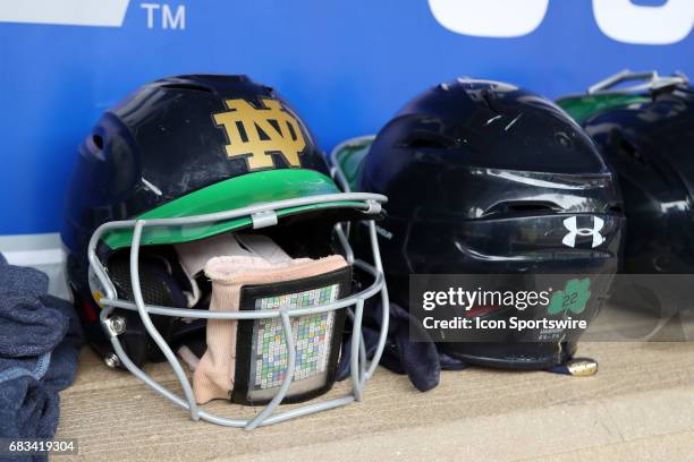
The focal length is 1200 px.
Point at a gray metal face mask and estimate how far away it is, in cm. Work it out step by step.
Position in the image: (256, 315)
Endpoints: (102, 308), (388, 304)
Size in the image = √((388 − 102)² + (308 − 304)²) = 286 px
Real size ≈ 22.3 cm
Depth = focal length × real size ÷ size in the image = 1200 × 22.3 ÷ 286 = 93.6 cm
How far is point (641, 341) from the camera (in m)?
1.15
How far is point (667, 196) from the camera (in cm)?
111.9
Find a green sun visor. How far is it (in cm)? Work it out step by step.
Position in the image: (233, 200)
Endpoints: (103, 237), (332, 180)
Size in the image = √((332 − 103)² + (237 − 180)²) = 236 px
Real size ≈ 18.6 cm
Depth = focal length × real size ÷ size in the image = 1200 × 18.6 ÷ 236 = 94.6 cm
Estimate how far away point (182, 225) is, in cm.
93.0
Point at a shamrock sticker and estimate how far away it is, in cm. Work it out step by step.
Position in the image: (570, 297)
Endpoints: (549, 313), (590, 284)
Size in the image = √((590 − 549)² + (313 − 284)²) = 50 px
Real size ≈ 4.3 cm
Depth = focal length × real size ÷ size in the image = 1200 × 4.3 ÷ 50 = 103.2 cm
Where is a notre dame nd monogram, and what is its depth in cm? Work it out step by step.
Position in the image: (261, 133)
Endpoints: (213, 114), (302, 150)
Size in the image = √((302 − 213)² + (150 − 114)²) = 96 px
Real size ≈ 7.8 cm
Depth = focal length × real size ÷ size in the image = 1200 × 7.8 ÷ 96 = 97.5 cm
